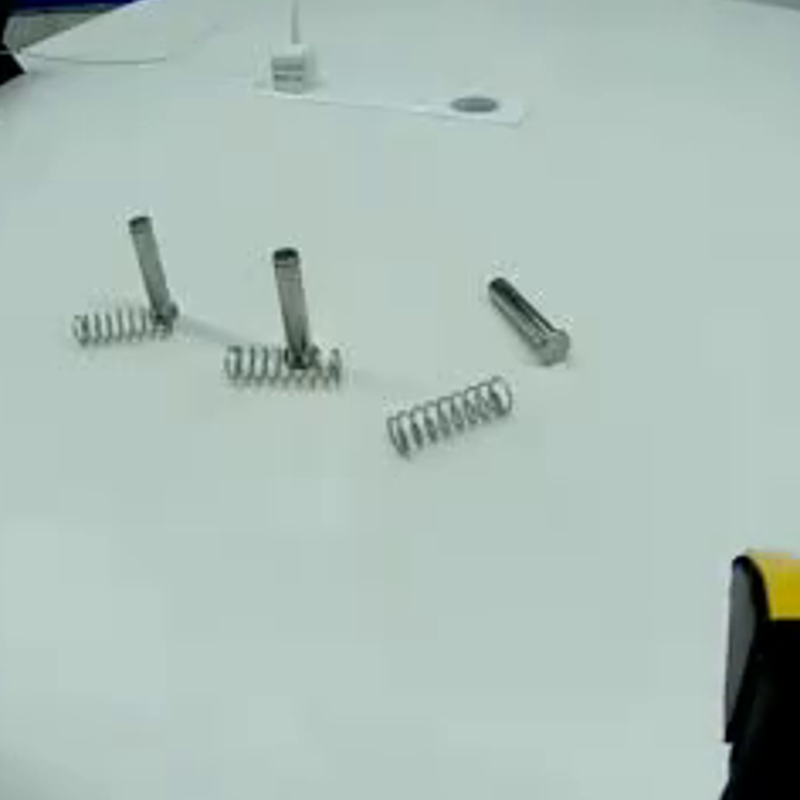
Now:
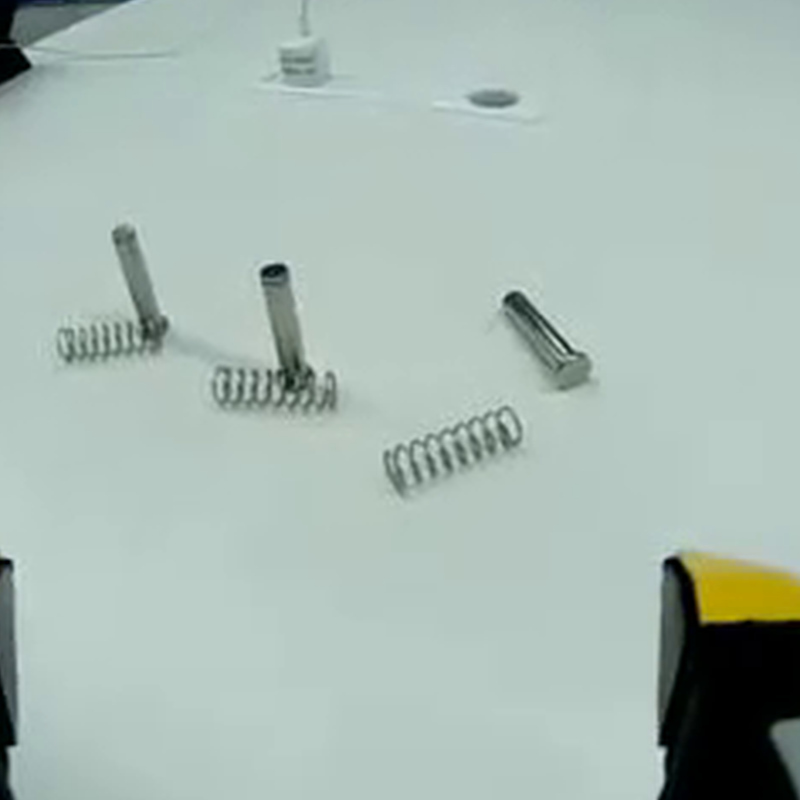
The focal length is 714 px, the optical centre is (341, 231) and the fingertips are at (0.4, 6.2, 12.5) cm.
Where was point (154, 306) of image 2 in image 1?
[165, 292]
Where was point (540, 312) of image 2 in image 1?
[523, 296]
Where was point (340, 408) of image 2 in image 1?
[345, 383]
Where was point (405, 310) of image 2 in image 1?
[400, 294]
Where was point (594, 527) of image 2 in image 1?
[585, 498]
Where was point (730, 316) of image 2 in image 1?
[701, 302]
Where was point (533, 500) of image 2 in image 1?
[525, 468]
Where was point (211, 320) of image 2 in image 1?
[219, 305]
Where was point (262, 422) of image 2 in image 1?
[270, 397]
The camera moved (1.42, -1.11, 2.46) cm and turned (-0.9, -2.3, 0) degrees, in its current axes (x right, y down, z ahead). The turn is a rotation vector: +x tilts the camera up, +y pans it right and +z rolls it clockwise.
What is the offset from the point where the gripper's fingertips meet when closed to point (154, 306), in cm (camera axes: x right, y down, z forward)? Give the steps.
Match in image 1: (165, 292)
Lens distortion: small
Without the rotation = (165, 292) rotated by (0.9, 2.3, 0) degrees = (195, 280)
Shift in x = 195 - 154 = 41 px
Pixels from centre = 195 - 341 = -146 px
Depth = (focal length × move right - pixels from centre × move ahead) / shift = (714 × 1.42 - (-146) × 2.46) / 41 = (1013.88 - (-359.16)) / 41 = 1373.04 / 41 = 33.5 cm
Right of the camera ≈ -9.0 cm
Down from the camera ≈ 3.6 cm
Offset = (right, down, depth) - fingertips = (-9.0, 3.6, 33.5) - (0.4, 6.2, 12.5) = (-9.4, -2.6, 21.0) cm
Between the fingers? no
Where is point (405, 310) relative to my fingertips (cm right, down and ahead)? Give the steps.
Match in image 1: (400, 294)
Lens distortion: small
Without the rotation = (400, 294) rotated by (0.9, 2.3, 0) degrees = (429, 283)
Shift in y = 283 - 310 = -27 px
Pixels from centre = 283 - 231 = 52 px
Depth = (focal length × move down - pixels from centre × move ahead) / shift = (714 × (-1.11) - 52 × 2.46) / (-27) = (-792.54 - 127.92) / (-27) = -920.46 / (-27) = 34.1 cm
Right of the camera = (x - centre x) × depth / focal length = (405 - 341) × 34.1 / 714 = 3.1 cm
Down from the camera = (y - centre y) × depth / focal length = (310 - 231) × 34.1 / 714 = 3.8 cm
Offset = (right, down, depth) - fingertips = (3.1, 3.8, 34.1) - (0.4, 6.2, 12.5) = (2.7, -2.4, 21.6) cm
Between the fingers? no
